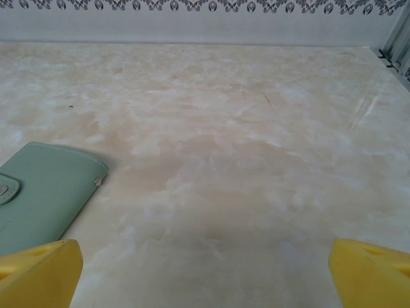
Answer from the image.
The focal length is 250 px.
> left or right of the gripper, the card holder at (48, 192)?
left
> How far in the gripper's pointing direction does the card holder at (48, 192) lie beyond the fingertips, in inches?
3.4 inches
